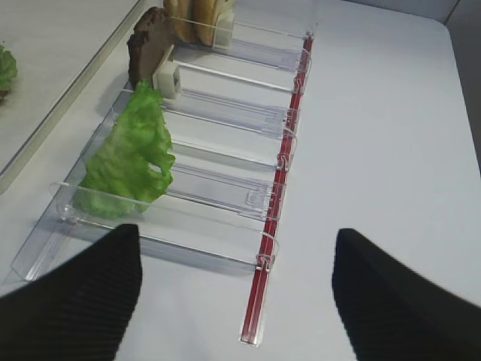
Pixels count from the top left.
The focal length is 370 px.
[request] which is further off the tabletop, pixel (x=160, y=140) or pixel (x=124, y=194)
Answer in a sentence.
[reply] It's pixel (x=160, y=140).
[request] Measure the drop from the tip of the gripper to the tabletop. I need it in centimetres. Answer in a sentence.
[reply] The drop is 17.2 centimetres.
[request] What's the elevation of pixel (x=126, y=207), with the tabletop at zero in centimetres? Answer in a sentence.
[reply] It's 2.2 centimetres up.
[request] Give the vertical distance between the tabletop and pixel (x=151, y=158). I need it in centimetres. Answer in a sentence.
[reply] Its height is 6.5 centimetres.
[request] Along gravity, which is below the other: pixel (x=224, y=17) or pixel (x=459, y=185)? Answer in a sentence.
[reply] It's pixel (x=459, y=185).
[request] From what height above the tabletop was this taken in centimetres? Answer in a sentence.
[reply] It's 28.5 centimetres up.
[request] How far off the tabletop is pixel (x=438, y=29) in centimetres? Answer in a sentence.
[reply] It's 0.0 centimetres up.
